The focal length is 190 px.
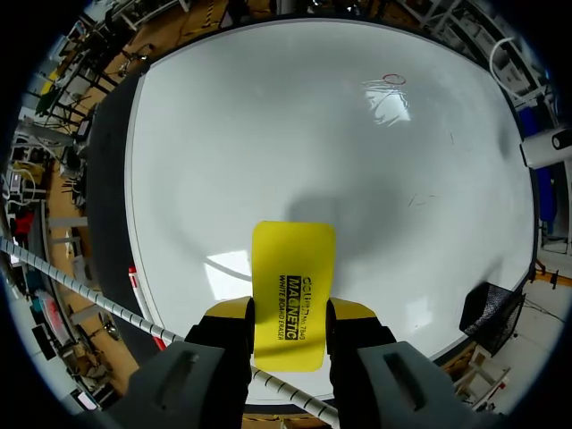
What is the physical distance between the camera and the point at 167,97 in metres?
0.177

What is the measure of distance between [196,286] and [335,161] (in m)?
0.197

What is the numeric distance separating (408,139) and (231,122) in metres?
0.201

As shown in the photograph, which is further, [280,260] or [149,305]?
[149,305]

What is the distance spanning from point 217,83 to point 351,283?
0.278 m

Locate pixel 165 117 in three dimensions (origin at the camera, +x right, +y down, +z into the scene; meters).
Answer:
(-0.161, -0.131, 0.178)

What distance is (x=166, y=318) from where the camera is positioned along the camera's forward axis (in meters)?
0.182

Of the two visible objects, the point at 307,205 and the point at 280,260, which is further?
the point at 307,205

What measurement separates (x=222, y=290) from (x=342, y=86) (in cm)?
26.4

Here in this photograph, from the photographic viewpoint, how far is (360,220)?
17.5 cm

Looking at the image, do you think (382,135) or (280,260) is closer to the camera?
(280,260)

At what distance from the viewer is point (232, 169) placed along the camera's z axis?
0.580 feet

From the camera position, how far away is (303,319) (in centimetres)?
10.0

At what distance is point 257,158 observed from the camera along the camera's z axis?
0.176m

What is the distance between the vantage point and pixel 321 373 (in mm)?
180

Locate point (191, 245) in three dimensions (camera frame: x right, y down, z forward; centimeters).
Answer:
(-10.5, 2.8, 17.9)

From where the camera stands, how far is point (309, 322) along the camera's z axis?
99 millimetres

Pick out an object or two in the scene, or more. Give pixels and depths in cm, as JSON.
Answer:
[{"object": "eraser", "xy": [294, 268], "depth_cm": 10.3}]
